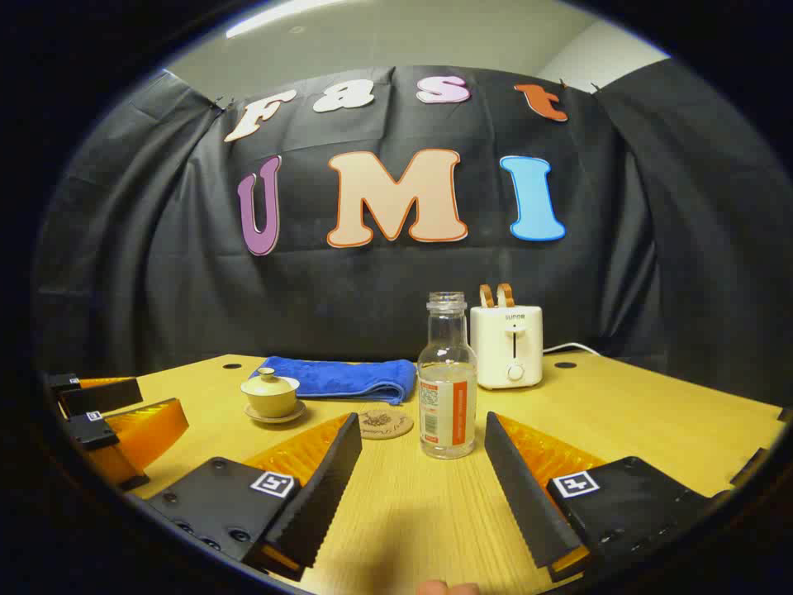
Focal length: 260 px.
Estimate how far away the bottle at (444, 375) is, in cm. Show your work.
Physical size ≈ 6.1 cm
Endpoints: (418, 375), (476, 375)
Apparent size = 476 - 418 = 58 px
Depth = focal length * physical size / apparent size = 260 * 6.1 / 58 = 27.3 cm
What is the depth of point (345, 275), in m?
0.725
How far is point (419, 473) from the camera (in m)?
0.238
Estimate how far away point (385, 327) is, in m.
0.748
